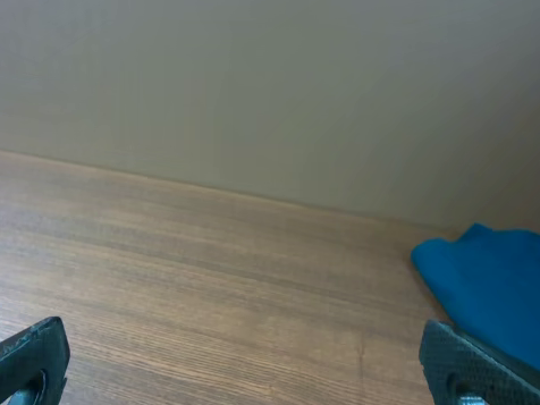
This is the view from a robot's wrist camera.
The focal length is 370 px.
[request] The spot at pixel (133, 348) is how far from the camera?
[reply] 31.2 centimetres.
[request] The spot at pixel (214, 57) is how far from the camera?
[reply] 54.3 centimetres.
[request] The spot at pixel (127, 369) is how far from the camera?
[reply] 29.2 centimetres.
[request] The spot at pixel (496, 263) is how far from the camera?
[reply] 47.3 centimetres.
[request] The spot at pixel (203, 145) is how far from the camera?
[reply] 60.9 centimetres.
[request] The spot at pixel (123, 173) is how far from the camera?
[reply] 64.4 centimetres.
